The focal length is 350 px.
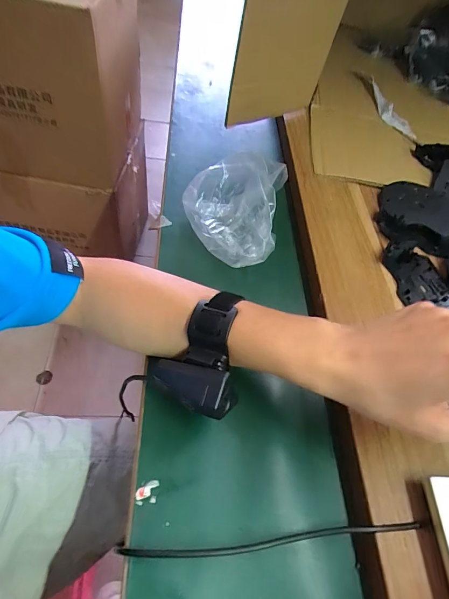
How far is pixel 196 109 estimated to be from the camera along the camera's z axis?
60.3 cm

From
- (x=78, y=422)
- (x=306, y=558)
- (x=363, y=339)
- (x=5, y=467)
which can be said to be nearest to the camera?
(x=363, y=339)

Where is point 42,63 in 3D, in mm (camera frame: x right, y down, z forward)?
(-342, -443, 665)

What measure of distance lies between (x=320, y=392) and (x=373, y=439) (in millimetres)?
83

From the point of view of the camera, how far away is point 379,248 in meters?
0.435

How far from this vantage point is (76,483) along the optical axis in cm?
39.5

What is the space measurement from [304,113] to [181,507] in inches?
23.62

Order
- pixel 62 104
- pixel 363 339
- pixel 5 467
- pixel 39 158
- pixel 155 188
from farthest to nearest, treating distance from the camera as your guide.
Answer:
1. pixel 155 188
2. pixel 39 158
3. pixel 62 104
4. pixel 5 467
5. pixel 363 339

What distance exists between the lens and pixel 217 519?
0.283 metres

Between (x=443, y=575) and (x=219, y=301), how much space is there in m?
0.254

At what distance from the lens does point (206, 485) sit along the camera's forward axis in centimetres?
29.5

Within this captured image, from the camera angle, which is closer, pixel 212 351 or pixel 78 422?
pixel 212 351

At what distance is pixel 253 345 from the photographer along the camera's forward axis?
0.272 m

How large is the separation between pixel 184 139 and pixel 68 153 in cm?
45.7

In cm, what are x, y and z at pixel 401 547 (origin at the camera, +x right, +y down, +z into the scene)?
(13.2, 18.4, 26.3)

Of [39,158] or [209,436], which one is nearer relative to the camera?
[209,436]

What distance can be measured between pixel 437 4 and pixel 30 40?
949mm

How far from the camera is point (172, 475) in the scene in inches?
11.53

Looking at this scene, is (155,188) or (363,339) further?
(155,188)

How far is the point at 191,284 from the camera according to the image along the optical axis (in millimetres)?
328

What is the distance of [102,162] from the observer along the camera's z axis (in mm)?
897

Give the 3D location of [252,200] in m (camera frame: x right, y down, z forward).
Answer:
(0.033, -0.118, 0.420)

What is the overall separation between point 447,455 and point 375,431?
0.223 feet
